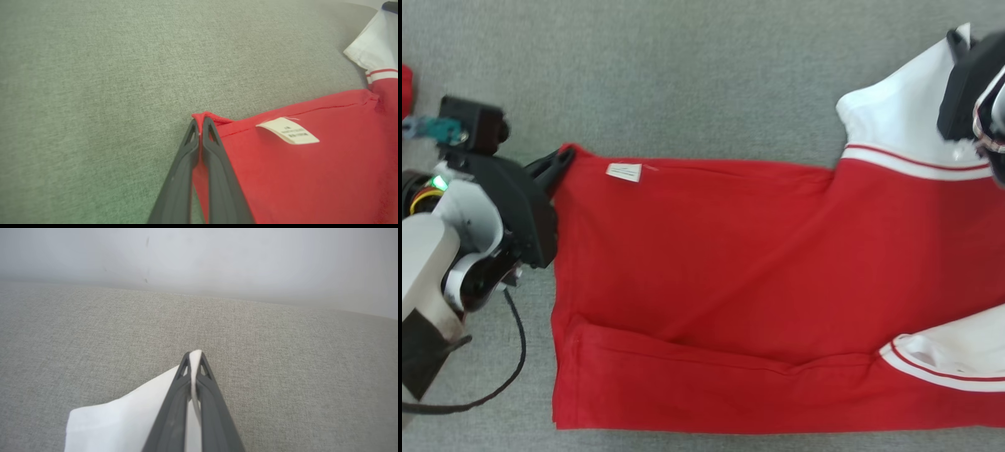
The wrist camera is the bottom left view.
**The wall at (x=199, y=253) is how far from the camera? Use mm.**
~284 mm

**Calculate the distance from pixel (x=355, y=397) to the wall at (x=199, y=253). Use mm.**
~305 mm

**what is distance of pixel (x=306, y=413) to the camera
Use mm.**
~116 mm

**Depth to pixel (x=324, y=238), please. Use mm.**
~234 mm

**which is deeper pixel (x=340, y=280) or pixel (x=355, y=397)**
pixel (x=340, y=280)

**Pixel (x=340, y=280) and pixel (x=28, y=346): distance? Use mm.**
~497 mm

**In three-dimensional space, how far apart are pixel (x=324, y=238) and pixel (x=306, y=413)? Use mm.**
~284 mm

**If you measured straight from pixel (x=331, y=422) to pixel (x=358, y=356) with a ruler, what would you get? Use mm.**
~75 mm

